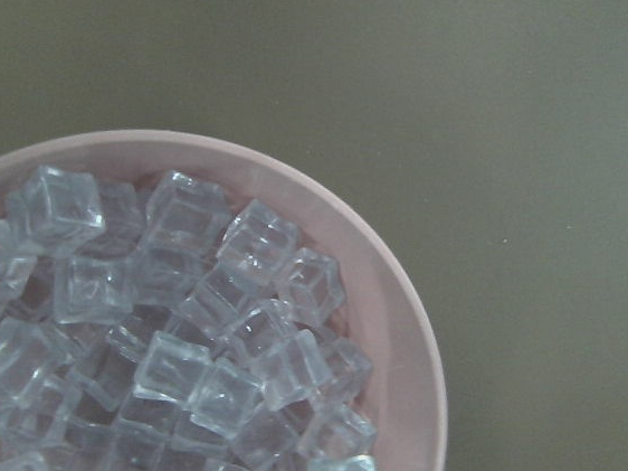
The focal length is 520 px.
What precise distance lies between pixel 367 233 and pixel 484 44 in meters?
0.178

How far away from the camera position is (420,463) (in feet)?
0.611

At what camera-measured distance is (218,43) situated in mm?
262

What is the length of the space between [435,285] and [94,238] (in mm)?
179

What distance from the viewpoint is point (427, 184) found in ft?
0.934

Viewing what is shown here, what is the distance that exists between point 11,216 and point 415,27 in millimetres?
220

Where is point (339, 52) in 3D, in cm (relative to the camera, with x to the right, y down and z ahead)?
(1.3, -9.6, 27.5)

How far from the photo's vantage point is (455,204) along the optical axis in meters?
0.288

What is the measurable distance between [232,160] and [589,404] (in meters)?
0.262

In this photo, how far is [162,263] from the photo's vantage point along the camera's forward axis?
0.628 feet

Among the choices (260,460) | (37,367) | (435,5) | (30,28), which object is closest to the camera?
(37,367)

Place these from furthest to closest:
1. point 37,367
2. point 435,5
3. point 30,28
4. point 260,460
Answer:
point 435,5 > point 30,28 > point 260,460 > point 37,367

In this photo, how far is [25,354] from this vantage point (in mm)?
183

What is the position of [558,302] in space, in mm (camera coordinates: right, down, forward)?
(141, 39, 301)

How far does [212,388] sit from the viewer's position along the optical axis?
206 mm

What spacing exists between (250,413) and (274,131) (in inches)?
5.44

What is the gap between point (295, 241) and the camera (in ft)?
0.668

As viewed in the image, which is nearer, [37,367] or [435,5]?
[37,367]

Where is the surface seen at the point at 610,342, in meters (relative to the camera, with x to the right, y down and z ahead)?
(0.175, 0.063, 0.308)

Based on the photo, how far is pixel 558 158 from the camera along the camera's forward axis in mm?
302

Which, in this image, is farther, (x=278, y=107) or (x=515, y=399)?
(x=515, y=399)

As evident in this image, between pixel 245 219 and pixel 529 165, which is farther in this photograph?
pixel 529 165

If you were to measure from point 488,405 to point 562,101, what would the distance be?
0.179m
